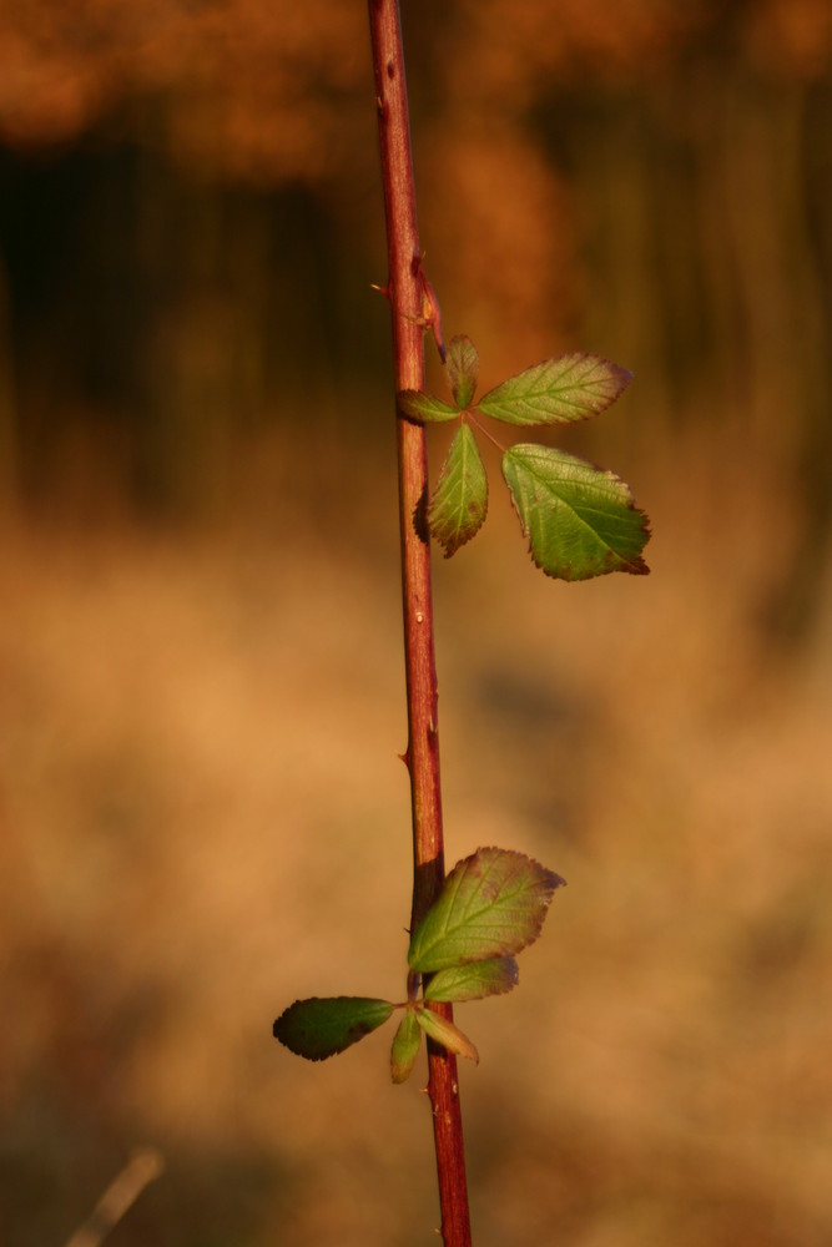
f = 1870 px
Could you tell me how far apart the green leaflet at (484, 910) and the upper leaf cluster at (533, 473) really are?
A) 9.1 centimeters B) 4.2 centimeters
A
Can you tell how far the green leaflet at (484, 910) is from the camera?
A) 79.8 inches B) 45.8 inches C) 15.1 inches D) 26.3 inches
C
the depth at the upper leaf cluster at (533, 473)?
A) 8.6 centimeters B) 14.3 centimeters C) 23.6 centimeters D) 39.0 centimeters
D
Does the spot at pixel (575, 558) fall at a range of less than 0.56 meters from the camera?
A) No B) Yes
B
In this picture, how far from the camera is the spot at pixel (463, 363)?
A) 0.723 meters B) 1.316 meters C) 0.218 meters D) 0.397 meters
D
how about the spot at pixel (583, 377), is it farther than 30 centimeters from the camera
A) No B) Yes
B
